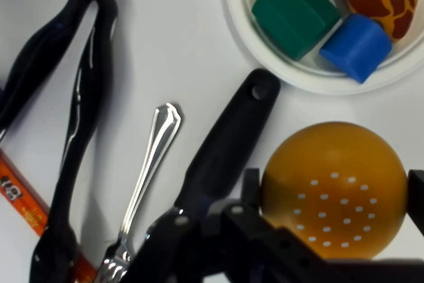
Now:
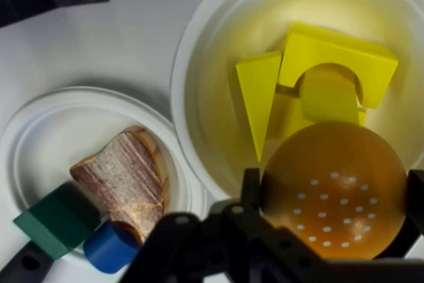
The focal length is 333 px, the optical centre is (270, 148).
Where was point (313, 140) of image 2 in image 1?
moved
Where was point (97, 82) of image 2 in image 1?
out of view
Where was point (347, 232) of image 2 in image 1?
moved
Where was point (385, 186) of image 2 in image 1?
moved
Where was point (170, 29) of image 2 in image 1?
out of view
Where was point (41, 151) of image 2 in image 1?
out of view
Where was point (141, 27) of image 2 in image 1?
out of view
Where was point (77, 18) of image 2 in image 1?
out of view
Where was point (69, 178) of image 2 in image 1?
out of view
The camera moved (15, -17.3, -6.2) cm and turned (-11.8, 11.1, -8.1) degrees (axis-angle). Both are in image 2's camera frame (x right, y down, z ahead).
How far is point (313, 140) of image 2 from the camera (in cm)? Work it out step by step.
Match in image 1: it moved, so can't triangulate
Depth by eye ~ 15.2 cm
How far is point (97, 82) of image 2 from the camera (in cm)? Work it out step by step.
Match in image 1: out of view, so can't triangulate
Depth by eye ~ 22.5 cm
